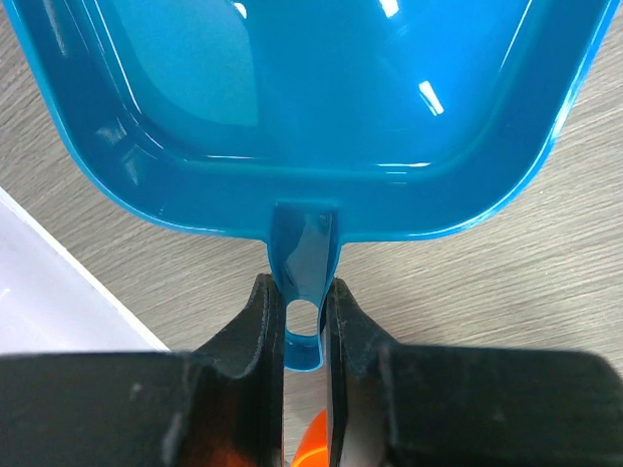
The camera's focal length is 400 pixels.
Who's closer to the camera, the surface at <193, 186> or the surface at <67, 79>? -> The surface at <67, 79>.
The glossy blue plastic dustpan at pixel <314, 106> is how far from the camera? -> 10.9 centimeters.
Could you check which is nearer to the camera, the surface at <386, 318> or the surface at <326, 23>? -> The surface at <326, 23>.
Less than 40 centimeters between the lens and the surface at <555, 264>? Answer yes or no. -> Yes.
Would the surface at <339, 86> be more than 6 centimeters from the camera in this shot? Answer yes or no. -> Yes.
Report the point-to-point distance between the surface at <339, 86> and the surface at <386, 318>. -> 16.4 centimeters.
